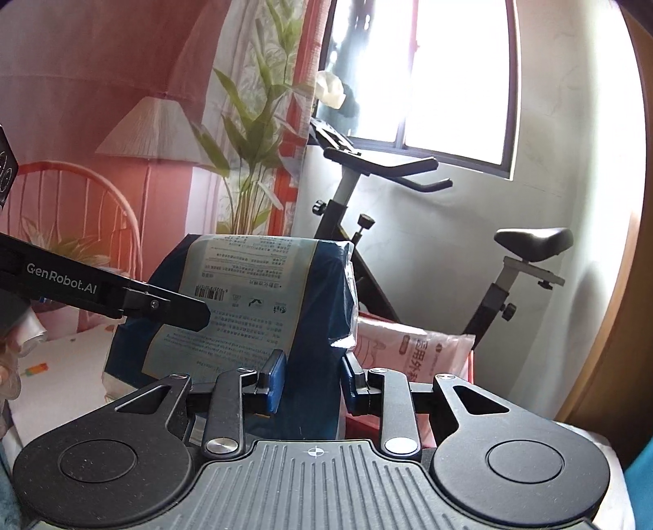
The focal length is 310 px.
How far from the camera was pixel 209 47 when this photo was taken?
1.523 ft

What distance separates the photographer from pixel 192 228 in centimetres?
62.7

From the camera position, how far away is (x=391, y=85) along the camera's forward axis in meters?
1.20

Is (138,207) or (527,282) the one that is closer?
(138,207)

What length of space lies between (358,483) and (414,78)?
1.52 meters

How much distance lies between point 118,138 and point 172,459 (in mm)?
550

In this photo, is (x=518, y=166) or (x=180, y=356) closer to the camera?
(x=180, y=356)

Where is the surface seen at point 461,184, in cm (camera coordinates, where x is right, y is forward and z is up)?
(55.3, 100.1, 37.3)

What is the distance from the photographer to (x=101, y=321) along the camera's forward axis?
481 mm

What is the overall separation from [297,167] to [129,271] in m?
0.56

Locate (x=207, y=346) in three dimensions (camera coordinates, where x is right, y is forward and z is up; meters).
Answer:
(-0.063, 0.170, -0.036)

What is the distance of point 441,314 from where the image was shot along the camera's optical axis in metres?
1.11

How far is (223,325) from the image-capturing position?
0.568ft

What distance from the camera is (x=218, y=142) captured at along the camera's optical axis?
23.64 inches

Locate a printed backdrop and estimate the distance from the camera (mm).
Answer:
(123, 134), 408 mm

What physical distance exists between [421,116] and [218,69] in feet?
3.22

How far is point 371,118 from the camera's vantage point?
1.30 meters

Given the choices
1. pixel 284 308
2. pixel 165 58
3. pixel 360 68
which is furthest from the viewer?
pixel 360 68
